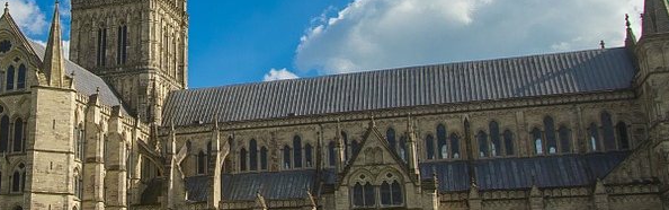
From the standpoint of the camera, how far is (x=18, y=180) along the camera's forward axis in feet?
150

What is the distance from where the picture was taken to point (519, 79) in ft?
184

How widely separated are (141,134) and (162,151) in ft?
5.99

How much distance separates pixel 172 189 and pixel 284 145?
8840 mm

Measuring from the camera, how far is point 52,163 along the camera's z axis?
4522cm

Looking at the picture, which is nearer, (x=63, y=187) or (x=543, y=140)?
(x=63, y=187)

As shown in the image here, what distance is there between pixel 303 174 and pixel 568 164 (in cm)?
1536

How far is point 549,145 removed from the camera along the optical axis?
53313 millimetres

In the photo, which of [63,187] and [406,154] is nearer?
[63,187]

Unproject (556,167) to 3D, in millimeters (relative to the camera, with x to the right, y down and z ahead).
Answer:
(12335, 3491, 51219)

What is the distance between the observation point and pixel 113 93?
58249 millimetres

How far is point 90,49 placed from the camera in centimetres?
6243

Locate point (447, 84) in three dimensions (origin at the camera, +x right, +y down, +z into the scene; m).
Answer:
(7.15, -1.38, 57.36)

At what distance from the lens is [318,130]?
55976 mm

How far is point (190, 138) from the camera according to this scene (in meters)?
57.1

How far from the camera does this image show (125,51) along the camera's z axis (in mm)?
61603

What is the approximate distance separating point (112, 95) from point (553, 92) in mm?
28307

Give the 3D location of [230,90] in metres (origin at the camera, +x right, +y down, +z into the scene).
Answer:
(-7.55, -1.01, 61.67)

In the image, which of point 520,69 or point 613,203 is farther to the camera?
point 520,69

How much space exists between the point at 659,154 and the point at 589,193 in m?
4.04

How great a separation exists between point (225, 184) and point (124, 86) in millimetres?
12036
